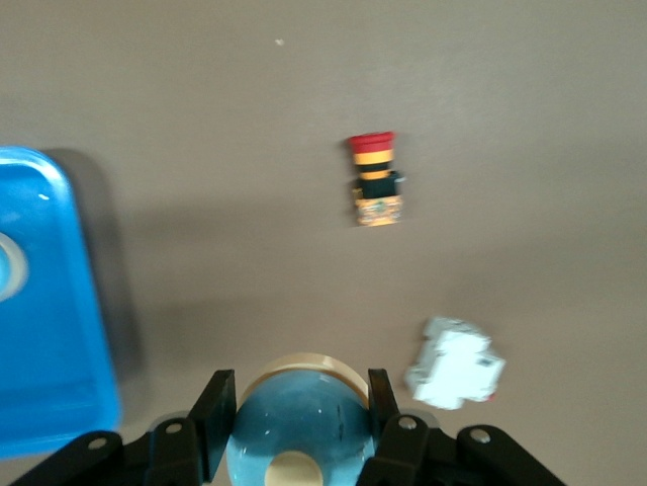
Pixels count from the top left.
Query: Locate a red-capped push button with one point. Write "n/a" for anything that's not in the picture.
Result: column 374, row 181
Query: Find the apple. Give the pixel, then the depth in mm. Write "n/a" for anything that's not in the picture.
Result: n/a
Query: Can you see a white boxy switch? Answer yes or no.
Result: yes
